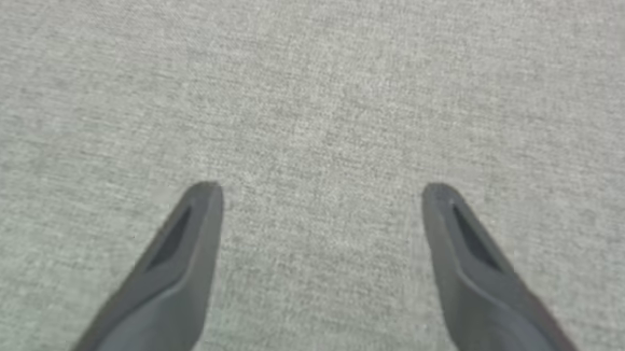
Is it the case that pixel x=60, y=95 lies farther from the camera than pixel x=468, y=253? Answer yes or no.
yes
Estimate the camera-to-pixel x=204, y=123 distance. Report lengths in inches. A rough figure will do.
6 inches
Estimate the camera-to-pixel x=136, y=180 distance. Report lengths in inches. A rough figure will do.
5 inches
